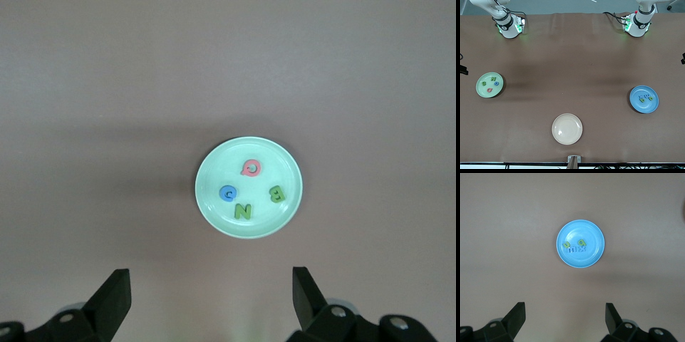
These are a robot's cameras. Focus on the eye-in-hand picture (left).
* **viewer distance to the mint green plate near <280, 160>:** 51.4 cm
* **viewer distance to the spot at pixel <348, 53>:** 46.8 cm
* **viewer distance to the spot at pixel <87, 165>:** 52.3 cm
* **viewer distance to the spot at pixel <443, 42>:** 46.2 cm
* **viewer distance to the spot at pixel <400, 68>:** 47.4 cm
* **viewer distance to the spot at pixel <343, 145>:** 51.0 cm
